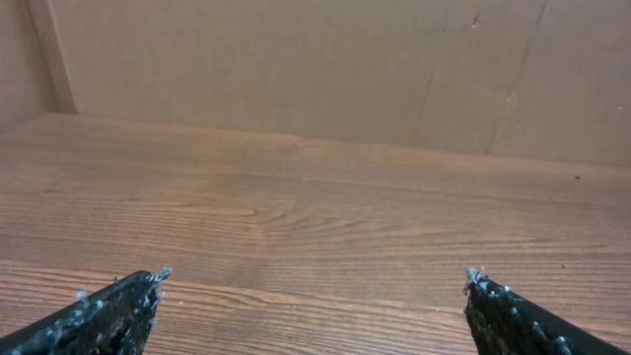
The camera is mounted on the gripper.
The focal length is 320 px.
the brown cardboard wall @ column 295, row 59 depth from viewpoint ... 21.7 inches
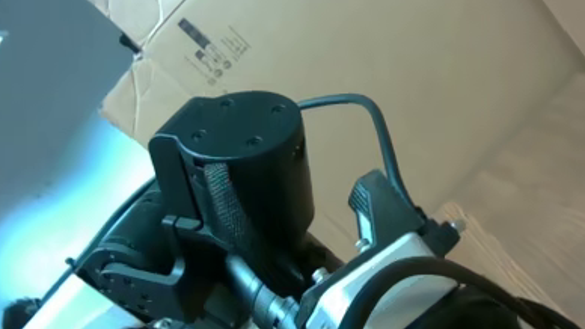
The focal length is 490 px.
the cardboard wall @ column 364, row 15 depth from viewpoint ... 40.6 inches
